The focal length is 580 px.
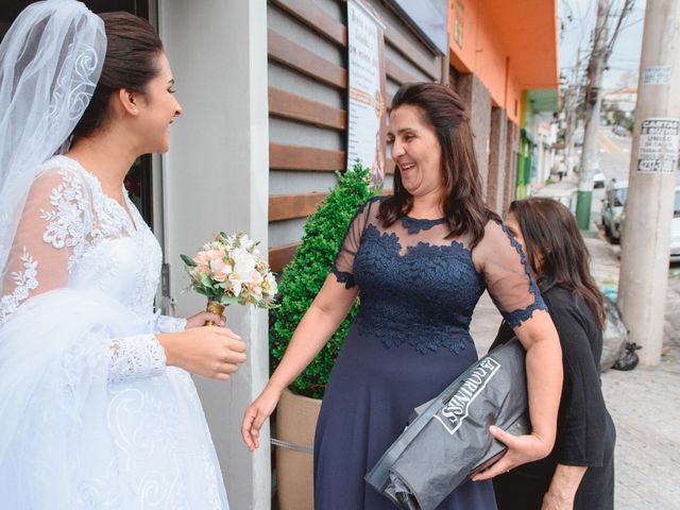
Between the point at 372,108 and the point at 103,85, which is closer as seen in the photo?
the point at 103,85

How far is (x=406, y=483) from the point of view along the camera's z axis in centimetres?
155

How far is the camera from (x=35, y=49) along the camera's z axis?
4.57 ft

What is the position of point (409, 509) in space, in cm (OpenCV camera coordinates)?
(19, 69, 158)

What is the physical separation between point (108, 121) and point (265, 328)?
1.55 m

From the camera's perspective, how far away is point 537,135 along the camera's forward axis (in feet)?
136

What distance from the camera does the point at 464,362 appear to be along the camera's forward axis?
6.13 feet

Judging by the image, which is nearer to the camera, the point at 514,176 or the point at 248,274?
the point at 248,274

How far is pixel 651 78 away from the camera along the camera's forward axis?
5531 mm

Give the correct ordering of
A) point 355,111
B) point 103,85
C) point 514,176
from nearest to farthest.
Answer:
point 103,85 < point 355,111 < point 514,176

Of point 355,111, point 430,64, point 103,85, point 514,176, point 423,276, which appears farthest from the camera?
point 514,176

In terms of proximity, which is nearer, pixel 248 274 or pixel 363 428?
pixel 248 274

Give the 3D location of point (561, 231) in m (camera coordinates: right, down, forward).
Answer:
(0.81, -0.09, 2.12)

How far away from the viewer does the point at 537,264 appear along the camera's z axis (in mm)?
2135

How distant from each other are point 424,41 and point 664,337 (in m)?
4.53

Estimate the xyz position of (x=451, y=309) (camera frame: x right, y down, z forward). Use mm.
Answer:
(350, 173, 1836)

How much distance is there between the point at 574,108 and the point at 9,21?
1704 inches

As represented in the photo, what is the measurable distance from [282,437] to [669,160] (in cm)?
471

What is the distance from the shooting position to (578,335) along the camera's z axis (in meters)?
1.90

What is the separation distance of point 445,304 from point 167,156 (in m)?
1.65

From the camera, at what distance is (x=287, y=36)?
10.5ft

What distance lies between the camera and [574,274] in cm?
207

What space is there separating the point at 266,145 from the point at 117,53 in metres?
1.33
